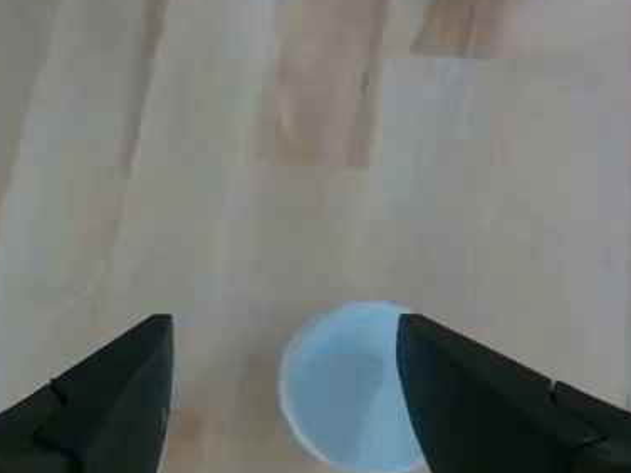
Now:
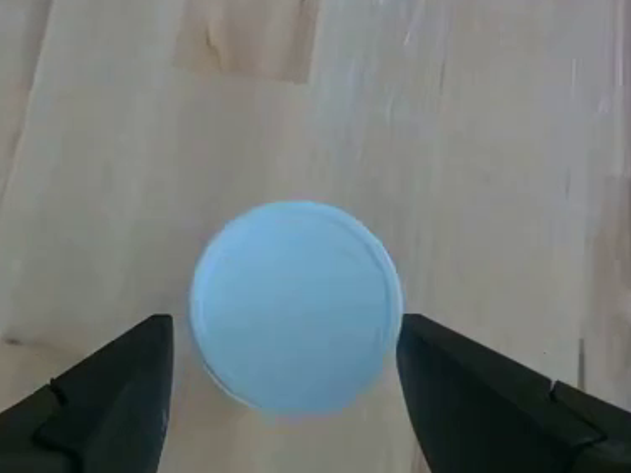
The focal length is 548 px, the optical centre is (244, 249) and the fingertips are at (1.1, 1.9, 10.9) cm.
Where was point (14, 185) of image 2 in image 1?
[118, 260]
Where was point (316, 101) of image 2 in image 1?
[378, 183]
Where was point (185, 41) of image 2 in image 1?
[262, 132]
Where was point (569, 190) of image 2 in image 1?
[612, 262]
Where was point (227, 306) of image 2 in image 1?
[312, 378]
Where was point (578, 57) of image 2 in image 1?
[615, 140]
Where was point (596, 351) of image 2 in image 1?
out of view
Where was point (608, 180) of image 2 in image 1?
out of view
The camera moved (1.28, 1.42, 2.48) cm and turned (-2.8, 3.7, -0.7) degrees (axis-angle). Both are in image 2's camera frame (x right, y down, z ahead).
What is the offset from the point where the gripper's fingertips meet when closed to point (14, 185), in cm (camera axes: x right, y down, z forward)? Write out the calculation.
Match in image 1: (118, 260)
Lens distortion: small
Without the rotation = (118, 260) rotated by (2.8, -3.7, 0.7) degrees = (80, 231)
Parallax in x = 80 − 14 = 66 px
Pixels from centre = 80 − 244 = -164 px
Depth = (focal length × move right − pixels from centre × move ahead) ÷ parallax = (548 × 1.28 − (-164) × 2.48) ÷ 66 = (701.44 − (-406.72)) ÷ 66 = 1108.16 ÷ 66 = 16.8 cm
Right of the camera = (x − centre x) × depth ÷ focal length = (14 − 244) × 16.8 ÷ 548 = -7.1 cm
Down from the camera = (y − centre y) × depth ÷ focal length = (185 − 249) × 16.8 ÷ 548 = -2.0 cm
From the fingertips = (right, down, depth) − fingertips = (-7.1, -2.0, 16.8) − (1.1, 1.9, 10.9) = (-8.2, -3.9, 5.9) cm
If I closed now, would that point be between the fingertips? no
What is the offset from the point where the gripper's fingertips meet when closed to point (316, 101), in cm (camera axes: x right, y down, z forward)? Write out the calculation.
Match in image 1: (378, 183)
Lens distortion: small
Without the rotation = (378, 183) rotated by (2.8, -3.7, 0.7) degrees = (343, 158)
Parallax in y = 158 − 101 = 57 px
Pixels from centre = 158 − 249 = -91 px
Depth = (focal length × move down − pixels from centre × move ahead) ÷ parallax = (548 × 1.42 − (-91) × 2.48) ÷ 57 = (778.16 − (-225.68)) ÷ 57 = 1003.84 ÷ 57 = 17.6 cm
Right of the camera = (x − centre x) × depth ÷ focal length = (316 − 244) × 17.6 ÷ 548 = 2.3 cm
Down from the camera = (y − centre y) × depth ÷ focal length = (101 − 249) × 17.6 ÷ 548 = -4.8 cm
From the fingertips = (right, down, depth) − fingertips = (2.3, -4.8, 17.6) − (1.1, 1.9, 10.9) = (1.2, -6.7, 6.7) cm
If I closed now, would that point be between the fingertips? no
